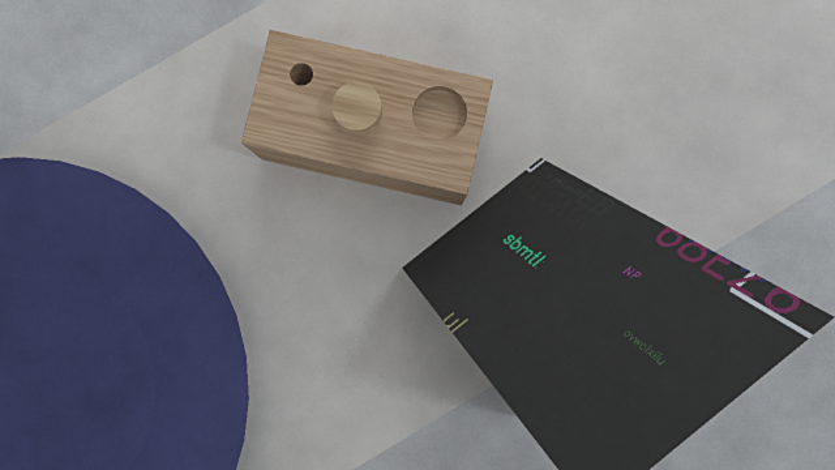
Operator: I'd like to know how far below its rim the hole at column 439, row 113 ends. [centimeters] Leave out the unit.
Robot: 0.6
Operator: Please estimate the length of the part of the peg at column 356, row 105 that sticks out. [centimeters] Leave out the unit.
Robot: 1.4
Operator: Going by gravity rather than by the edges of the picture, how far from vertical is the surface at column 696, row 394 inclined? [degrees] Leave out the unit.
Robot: 33
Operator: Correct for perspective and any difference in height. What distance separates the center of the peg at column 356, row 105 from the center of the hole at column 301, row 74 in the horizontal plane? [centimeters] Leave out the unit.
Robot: 3.6
